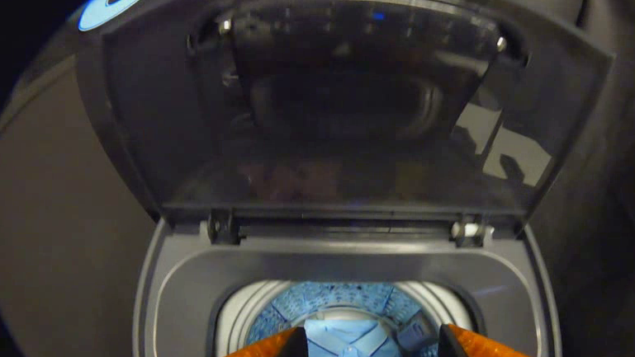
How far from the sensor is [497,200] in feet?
0.717

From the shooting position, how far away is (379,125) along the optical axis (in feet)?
0.624

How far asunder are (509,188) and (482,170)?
4.5 centimetres

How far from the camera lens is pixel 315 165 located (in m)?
0.215

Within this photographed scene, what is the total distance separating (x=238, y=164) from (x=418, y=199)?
0.163 meters

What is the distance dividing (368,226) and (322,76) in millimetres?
155

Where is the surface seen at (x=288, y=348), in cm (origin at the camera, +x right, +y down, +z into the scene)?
(-2.0, 9.5, 10.7)

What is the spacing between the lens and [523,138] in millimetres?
180

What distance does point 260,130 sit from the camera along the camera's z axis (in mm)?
201

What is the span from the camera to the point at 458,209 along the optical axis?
231 millimetres

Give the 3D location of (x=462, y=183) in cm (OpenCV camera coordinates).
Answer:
(12.9, 0.2, 21.3)

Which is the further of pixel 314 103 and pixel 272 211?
pixel 272 211

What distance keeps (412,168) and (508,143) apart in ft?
0.300

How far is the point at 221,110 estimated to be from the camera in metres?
0.193

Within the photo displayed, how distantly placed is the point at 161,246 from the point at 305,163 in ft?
0.626

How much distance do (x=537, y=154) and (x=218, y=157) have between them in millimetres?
288

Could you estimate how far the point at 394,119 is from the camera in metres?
0.186

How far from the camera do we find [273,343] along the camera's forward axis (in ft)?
0.365

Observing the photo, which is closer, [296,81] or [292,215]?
[296,81]

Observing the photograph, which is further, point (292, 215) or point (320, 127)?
point (292, 215)

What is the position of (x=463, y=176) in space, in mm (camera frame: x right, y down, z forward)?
(126, -6, 209)
